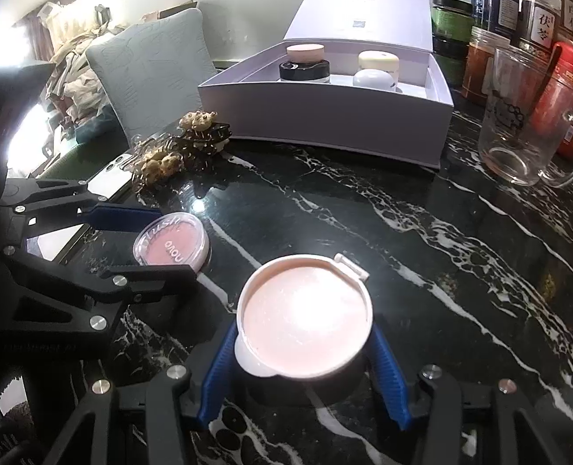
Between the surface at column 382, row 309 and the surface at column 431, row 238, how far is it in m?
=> About 0.061 meters
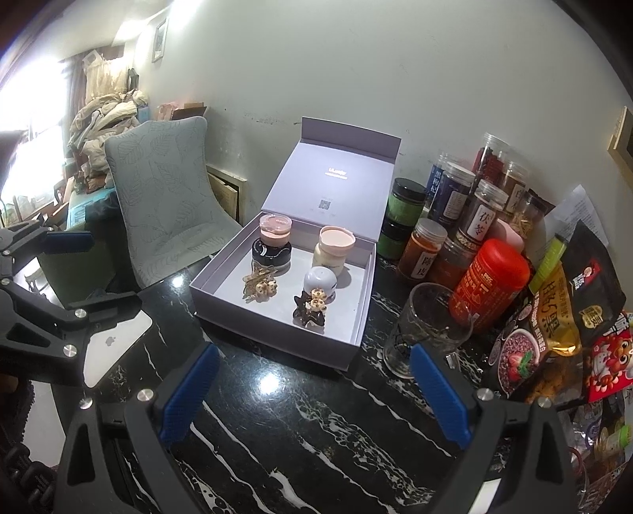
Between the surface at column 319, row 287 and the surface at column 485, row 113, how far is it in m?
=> About 0.495 meters
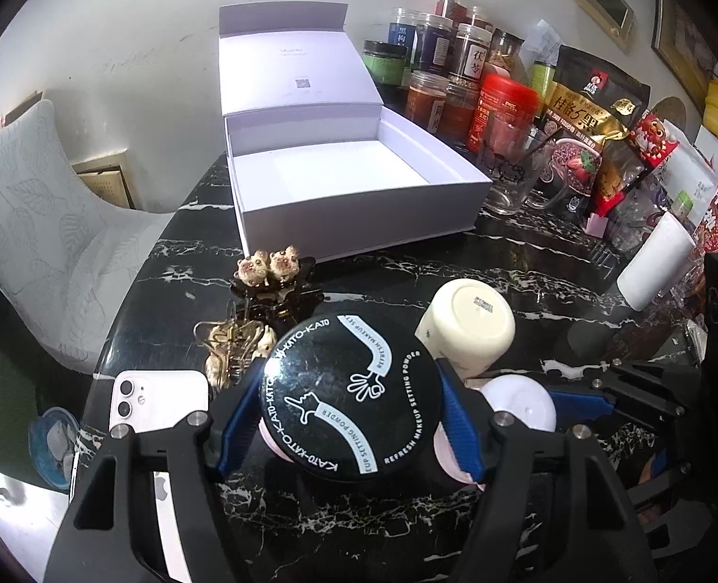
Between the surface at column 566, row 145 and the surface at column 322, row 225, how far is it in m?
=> About 0.416 meters
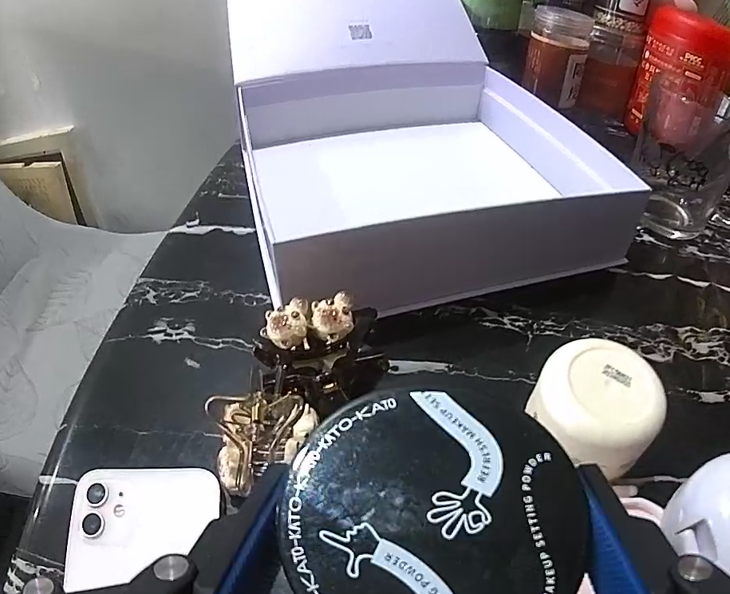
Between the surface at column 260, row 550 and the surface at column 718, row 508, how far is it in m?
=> About 0.114 meters
